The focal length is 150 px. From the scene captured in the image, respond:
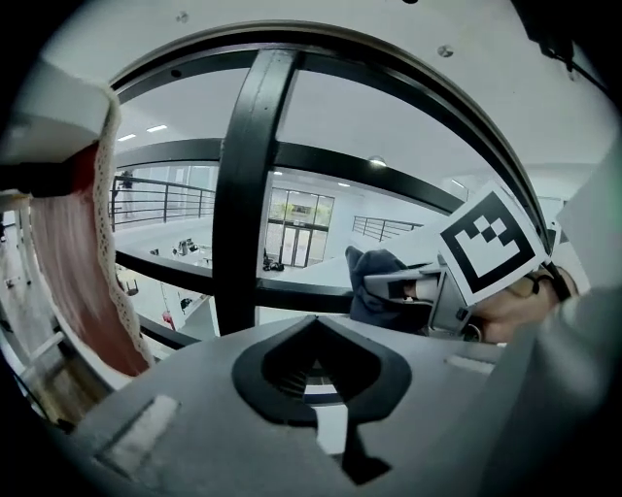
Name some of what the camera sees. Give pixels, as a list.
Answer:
- post (248, 175)
- cloth (373, 264)

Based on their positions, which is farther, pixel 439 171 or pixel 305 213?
pixel 305 213

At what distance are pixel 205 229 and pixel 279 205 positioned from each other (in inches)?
175.97

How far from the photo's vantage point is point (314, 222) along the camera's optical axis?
799.4cm

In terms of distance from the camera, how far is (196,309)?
142.90 inches

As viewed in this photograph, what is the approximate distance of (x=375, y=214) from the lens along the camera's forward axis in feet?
19.219

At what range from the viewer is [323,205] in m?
7.815

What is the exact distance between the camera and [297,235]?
806.1 centimetres

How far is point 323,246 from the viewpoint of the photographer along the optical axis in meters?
8.328

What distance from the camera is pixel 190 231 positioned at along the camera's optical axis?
2.955 m

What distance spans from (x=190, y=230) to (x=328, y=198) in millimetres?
6468

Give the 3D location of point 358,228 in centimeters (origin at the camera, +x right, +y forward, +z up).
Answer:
(220.0, 725.9, 81.6)

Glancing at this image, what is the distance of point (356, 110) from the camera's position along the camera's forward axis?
107.79 inches

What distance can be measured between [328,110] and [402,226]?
3.827m

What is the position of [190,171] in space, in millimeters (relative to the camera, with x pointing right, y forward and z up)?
(-4185, 3766, 2473)

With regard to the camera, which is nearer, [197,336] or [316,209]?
[197,336]

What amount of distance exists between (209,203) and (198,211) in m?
0.704
